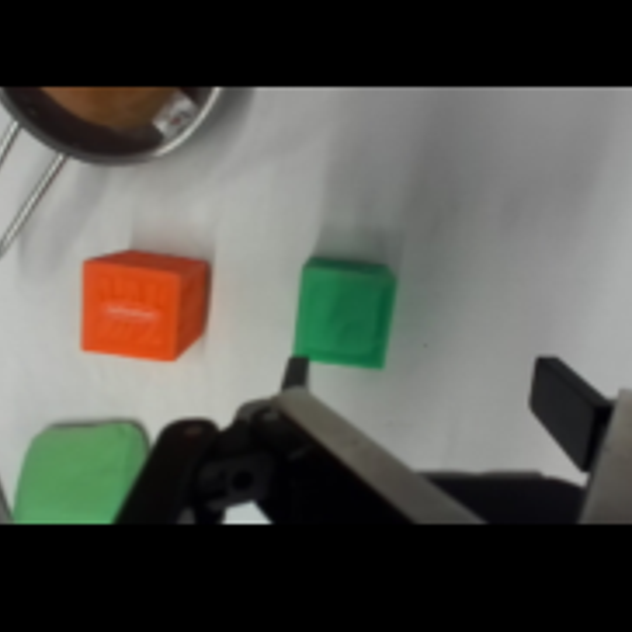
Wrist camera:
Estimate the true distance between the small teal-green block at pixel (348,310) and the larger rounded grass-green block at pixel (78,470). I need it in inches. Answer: approximately 8.4in
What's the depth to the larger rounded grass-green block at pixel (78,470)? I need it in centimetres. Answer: approximately 29.1cm
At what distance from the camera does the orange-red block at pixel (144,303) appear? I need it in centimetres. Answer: approximately 23.8cm
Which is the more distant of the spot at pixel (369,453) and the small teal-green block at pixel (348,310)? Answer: the small teal-green block at pixel (348,310)
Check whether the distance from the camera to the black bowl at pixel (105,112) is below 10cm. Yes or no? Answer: no
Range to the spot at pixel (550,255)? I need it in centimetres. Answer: approximately 26.8cm
